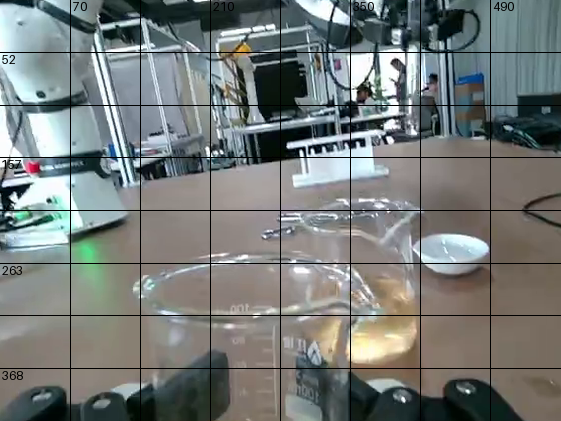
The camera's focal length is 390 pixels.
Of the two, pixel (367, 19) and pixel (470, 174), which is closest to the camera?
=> The nearer one is pixel (367, 19).
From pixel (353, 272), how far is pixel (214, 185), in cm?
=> Roughly 95.7 cm.
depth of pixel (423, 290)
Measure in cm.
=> Roughly 34.8 cm from the viewpoint.
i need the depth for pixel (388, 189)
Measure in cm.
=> Maybe 74.2 cm.
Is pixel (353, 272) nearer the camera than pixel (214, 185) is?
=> Yes.
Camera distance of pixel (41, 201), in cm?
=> That's 71.7 cm.
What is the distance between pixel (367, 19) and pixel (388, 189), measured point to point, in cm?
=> Estimated: 30.1 cm.
